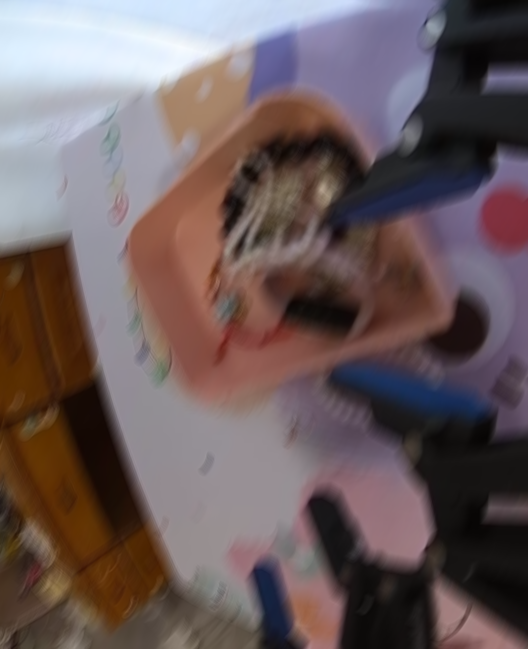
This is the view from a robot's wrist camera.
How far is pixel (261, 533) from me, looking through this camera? 34.3 cm
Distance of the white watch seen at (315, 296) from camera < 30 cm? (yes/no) yes
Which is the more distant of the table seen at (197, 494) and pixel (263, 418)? the table seen at (197, 494)
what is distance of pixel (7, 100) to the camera 17.2 cm
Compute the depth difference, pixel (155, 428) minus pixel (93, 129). 8.2 cm
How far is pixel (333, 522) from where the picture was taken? 15.3 cm
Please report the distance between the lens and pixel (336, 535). 14.7 cm
